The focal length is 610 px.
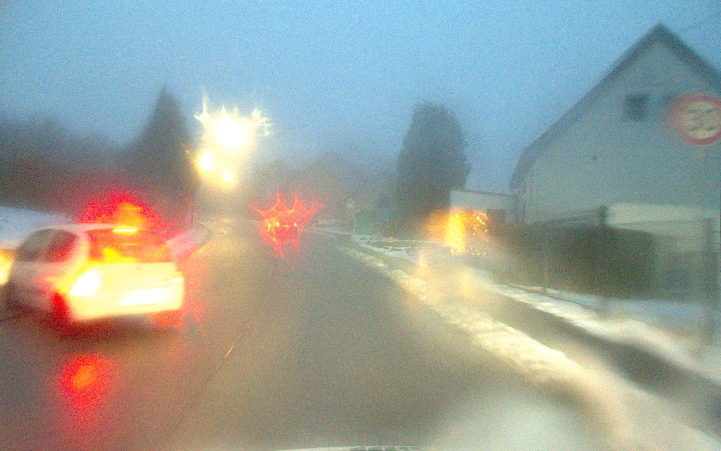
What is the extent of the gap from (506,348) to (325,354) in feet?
7.27

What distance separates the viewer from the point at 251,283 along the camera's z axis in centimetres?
1453

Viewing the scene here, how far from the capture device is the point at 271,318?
32.2 feet

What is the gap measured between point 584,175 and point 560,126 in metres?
2.04

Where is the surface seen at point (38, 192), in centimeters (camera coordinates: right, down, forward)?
(-1087, -93, 2013)

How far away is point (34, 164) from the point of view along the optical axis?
798 inches

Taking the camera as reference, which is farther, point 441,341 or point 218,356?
point 441,341

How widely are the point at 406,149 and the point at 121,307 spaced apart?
33.8m

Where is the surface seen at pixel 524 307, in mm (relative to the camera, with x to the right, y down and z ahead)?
(2808, 1459, 10777)

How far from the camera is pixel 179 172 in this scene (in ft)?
162

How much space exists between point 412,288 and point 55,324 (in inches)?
325

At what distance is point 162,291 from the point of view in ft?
26.3

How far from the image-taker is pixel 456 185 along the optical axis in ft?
127

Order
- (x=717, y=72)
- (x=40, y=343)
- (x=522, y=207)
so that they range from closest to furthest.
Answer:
(x=40, y=343) → (x=717, y=72) → (x=522, y=207)

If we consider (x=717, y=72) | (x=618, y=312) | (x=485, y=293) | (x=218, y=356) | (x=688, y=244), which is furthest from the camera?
(x=717, y=72)

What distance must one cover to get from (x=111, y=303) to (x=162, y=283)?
0.72 meters

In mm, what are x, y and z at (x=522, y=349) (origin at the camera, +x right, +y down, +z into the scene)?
(1866, 1454, 7247)

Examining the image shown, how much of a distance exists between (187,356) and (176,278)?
1477mm

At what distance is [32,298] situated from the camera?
27.9ft

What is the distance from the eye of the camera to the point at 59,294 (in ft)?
25.5

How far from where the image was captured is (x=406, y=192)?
130ft

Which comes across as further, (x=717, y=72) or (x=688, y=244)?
(x=717, y=72)

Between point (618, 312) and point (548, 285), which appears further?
point (548, 285)
